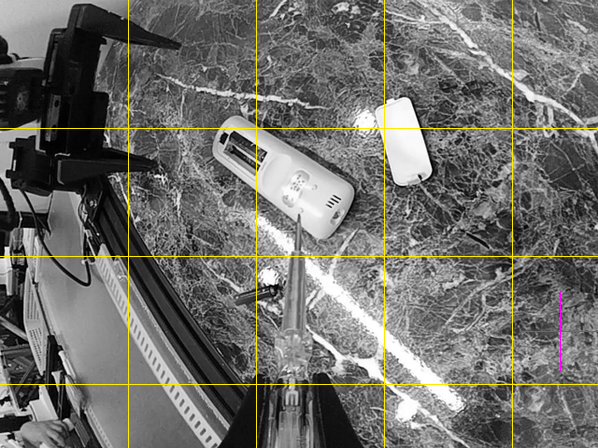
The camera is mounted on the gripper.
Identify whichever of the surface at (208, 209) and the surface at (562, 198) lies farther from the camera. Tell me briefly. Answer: It's the surface at (208, 209).
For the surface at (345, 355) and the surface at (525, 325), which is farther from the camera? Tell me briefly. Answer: The farther one is the surface at (345, 355).
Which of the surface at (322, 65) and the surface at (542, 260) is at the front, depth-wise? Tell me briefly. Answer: The surface at (542, 260), by the look of it.
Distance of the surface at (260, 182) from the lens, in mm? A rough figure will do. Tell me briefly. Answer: Looks like 247 millimeters.
